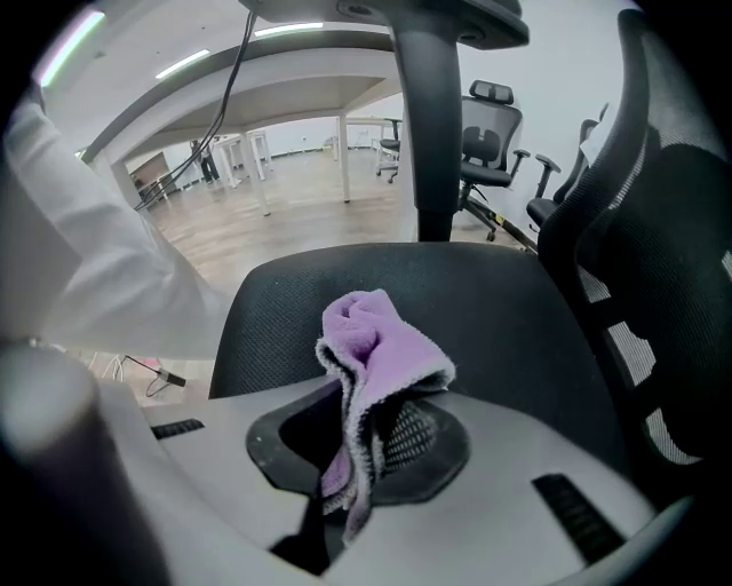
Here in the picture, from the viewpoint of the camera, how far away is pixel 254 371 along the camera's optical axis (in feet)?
0.377

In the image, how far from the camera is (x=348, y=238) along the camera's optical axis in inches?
41.43

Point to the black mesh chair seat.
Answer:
(503, 332)

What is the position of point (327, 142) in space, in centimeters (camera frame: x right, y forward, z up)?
(-100.7, 368.5, 385.1)

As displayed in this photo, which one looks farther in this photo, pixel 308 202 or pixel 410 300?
pixel 308 202

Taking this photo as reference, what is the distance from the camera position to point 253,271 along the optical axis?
0.178 metres

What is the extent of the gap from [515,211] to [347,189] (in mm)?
1404

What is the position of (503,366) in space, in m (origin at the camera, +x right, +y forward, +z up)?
(0.115, 0.116, -0.064)

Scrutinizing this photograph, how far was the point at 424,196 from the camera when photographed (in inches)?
7.11

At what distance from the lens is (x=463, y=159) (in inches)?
44.25

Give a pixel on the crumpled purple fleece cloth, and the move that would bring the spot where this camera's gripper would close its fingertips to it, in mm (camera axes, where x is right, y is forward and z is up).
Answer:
[372,337], offset (11, -2, 24)

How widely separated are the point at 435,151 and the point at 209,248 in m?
1.561

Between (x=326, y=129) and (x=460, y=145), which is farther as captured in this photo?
(x=326, y=129)

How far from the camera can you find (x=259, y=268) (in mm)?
178

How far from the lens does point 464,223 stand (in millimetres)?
1223

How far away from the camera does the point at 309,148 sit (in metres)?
3.703

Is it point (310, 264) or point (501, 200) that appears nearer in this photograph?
point (310, 264)

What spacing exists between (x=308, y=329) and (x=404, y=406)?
0.092 metres

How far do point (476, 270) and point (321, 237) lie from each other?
1023 mm
